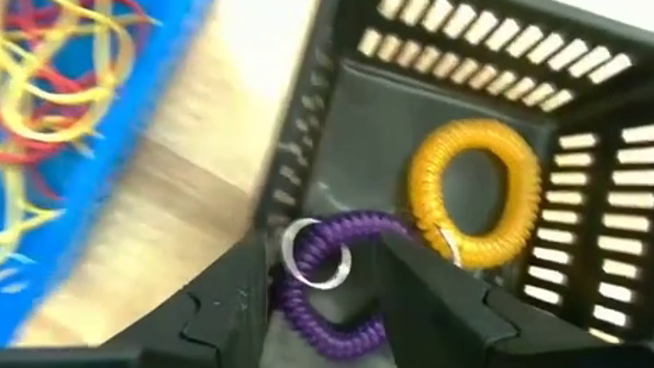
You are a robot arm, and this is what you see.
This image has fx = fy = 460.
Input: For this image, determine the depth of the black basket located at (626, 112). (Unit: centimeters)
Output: The black basket located at (626, 112) sits about 15.1cm away.
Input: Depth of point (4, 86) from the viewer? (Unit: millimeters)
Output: It's about 144mm away.
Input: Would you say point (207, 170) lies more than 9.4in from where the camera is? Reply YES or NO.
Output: NO
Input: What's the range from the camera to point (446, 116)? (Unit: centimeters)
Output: Close to 17.4cm.
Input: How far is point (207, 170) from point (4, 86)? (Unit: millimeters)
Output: About 73mm apart.
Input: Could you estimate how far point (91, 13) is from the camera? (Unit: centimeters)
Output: 15.1cm.
